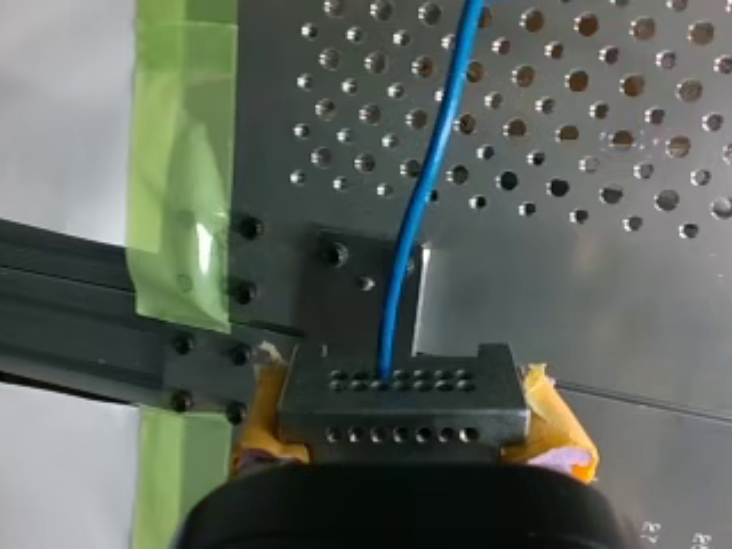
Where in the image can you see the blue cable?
(422, 207)

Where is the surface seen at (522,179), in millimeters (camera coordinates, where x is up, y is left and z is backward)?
(38, -62, -273)

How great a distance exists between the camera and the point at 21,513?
39.0cm

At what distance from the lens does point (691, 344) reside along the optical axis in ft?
0.864

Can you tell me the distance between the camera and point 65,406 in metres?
0.366

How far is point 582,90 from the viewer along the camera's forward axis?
26.1cm

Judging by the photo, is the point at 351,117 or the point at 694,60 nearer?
the point at 694,60

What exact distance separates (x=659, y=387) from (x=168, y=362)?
0.224 metres

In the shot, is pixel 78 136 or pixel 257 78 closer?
pixel 257 78

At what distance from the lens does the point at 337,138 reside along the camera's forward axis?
294 millimetres

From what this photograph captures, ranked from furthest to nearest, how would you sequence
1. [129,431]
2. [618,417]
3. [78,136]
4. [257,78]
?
[129,431] → [78,136] → [257,78] → [618,417]

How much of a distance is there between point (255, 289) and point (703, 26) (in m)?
0.209

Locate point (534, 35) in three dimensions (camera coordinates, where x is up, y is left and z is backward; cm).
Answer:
(9.1, -6.4, -26.3)

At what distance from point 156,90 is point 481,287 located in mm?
169

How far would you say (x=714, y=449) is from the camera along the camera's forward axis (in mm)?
267

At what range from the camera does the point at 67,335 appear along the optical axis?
364mm

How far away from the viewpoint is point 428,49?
0.905 ft

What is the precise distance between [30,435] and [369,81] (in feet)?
0.863
